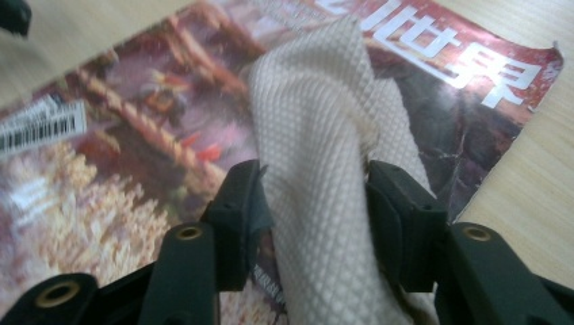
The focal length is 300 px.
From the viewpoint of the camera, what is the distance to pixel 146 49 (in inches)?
6.25

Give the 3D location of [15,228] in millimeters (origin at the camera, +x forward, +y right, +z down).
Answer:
(113, -104, 25)

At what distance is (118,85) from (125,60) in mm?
18

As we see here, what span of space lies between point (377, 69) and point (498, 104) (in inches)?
2.46

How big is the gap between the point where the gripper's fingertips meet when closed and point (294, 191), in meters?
0.02

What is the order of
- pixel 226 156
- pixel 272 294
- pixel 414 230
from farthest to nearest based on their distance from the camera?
pixel 226 156, pixel 272 294, pixel 414 230

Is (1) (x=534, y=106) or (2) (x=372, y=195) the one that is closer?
(2) (x=372, y=195)

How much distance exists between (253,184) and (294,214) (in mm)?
16

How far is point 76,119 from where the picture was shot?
0.448 ft

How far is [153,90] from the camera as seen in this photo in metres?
0.15

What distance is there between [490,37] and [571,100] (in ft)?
0.18

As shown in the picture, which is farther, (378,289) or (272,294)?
(272,294)

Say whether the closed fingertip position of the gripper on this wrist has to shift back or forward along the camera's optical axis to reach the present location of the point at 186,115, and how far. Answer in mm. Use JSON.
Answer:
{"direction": "forward", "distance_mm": 27}

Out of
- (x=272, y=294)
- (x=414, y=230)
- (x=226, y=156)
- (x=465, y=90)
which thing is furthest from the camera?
(x=465, y=90)

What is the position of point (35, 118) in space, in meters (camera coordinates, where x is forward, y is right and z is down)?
(0.137, -0.117, -0.021)

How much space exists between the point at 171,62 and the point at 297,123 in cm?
8.9

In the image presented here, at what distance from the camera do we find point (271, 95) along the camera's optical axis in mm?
124

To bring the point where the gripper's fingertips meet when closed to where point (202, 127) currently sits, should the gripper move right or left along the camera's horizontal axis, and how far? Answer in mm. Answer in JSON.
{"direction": "left", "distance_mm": 48}

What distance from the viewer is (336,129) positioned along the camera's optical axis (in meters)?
0.10

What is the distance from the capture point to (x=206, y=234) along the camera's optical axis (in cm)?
6.6

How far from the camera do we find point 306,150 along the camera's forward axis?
9.7 cm

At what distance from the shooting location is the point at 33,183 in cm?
12.1

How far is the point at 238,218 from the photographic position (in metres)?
0.07

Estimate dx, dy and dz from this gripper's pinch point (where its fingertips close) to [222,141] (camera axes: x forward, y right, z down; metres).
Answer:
(0.021, -0.038, -0.016)

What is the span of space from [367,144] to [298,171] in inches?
1.10

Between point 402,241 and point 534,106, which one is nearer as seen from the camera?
point 402,241

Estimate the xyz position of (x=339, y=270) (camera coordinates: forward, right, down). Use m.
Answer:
(0.075, 0.013, 0.027)
